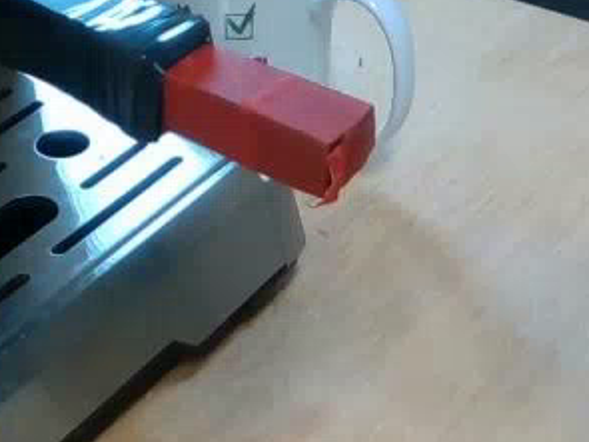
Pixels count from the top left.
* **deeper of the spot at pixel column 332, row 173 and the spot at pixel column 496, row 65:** The spot at pixel column 496, row 65.
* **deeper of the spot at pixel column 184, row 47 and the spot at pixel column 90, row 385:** The spot at pixel column 90, row 385.
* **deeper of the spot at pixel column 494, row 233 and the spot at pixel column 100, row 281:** The spot at pixel column 494, row 233.
